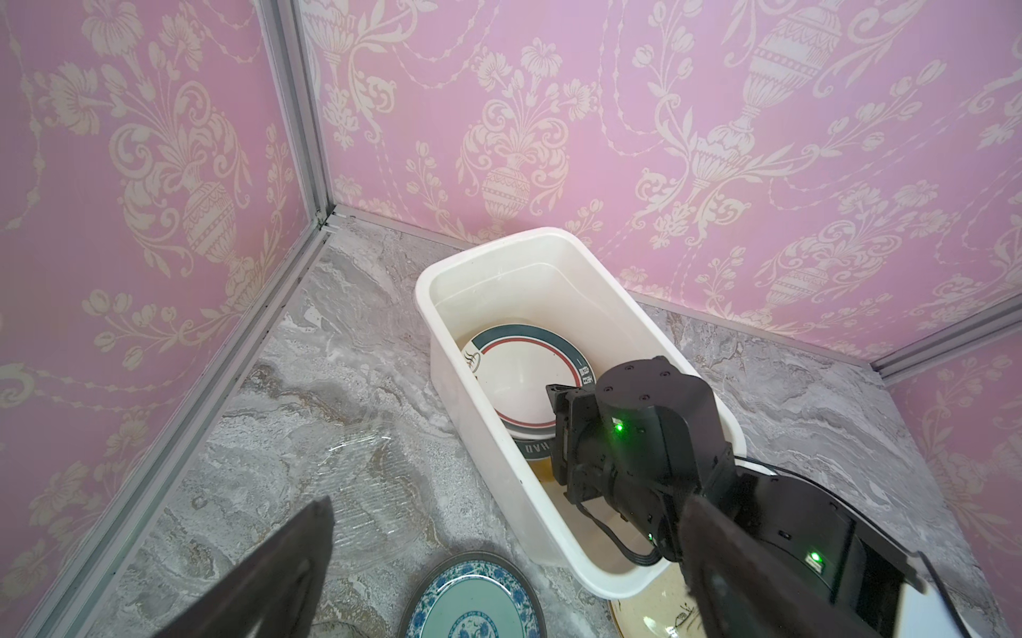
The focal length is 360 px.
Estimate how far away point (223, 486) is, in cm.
38.8
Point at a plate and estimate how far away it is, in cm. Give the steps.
Location: (474, 599)
Edges: (414, 594), (534, 594)
Apparent span = 534 - 414 = 120 px
True span ~ 12.6 cm
Distance = focal length * true span / apparent span = 360 * 12.6 / 120 = 37.8 cm
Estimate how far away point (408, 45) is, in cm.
46.8
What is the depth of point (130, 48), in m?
0.304
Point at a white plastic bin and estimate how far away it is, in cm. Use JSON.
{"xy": [534, 277], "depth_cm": 50.5}
